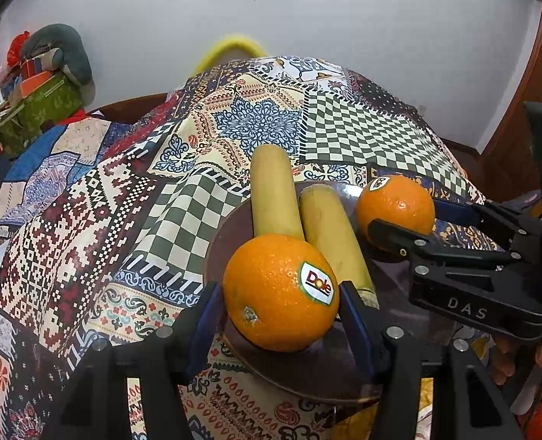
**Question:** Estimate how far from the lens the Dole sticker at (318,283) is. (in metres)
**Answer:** I'd estimate 0.098 metres.

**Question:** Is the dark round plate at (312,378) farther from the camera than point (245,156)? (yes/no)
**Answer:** no

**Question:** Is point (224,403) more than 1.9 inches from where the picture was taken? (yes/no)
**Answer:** yes

